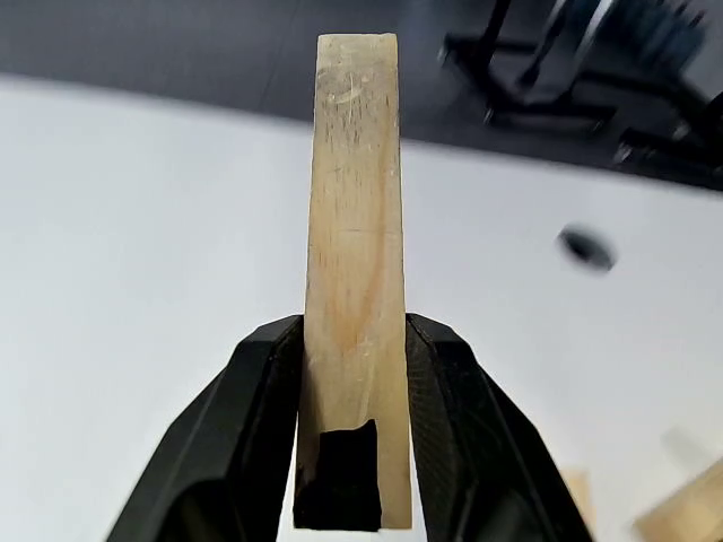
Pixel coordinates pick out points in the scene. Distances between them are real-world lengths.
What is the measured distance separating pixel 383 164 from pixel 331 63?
0.04 m

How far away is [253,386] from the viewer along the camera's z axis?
0.215 feet

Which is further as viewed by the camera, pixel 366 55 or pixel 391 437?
pixel 366 55

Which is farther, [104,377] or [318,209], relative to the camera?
[104,377]

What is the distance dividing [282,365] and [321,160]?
0.226 feet

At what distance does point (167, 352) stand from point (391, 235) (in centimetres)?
18.8

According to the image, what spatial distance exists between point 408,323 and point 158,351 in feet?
0.65

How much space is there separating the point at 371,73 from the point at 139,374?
0.21 metres

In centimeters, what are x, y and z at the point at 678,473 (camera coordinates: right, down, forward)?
(20.2, 11.3, 21.6)

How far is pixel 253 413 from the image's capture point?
63mm

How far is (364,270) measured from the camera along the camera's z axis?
99mm

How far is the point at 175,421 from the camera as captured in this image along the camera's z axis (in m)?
0.06

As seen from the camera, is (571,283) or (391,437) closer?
(391,437)

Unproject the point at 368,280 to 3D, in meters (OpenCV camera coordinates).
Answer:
(0.002, -0.004, 0.097)

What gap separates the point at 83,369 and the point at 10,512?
77mm

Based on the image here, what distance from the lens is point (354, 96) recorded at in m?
0.12

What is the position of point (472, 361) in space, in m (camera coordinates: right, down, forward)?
(0.023, 0.014, 0.071)

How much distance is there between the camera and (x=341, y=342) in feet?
0.30

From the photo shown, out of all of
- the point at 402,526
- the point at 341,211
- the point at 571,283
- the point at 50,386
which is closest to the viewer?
the point at 402,526

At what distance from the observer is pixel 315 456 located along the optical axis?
8.2 centimetres

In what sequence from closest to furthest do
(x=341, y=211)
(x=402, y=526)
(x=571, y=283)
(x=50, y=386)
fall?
(x=402, y=526) < (x=341, y=211) < (x=50, y=386) < (x=571, y=283)

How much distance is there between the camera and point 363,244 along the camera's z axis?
10.2 centimetres

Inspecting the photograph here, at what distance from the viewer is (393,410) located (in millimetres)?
85
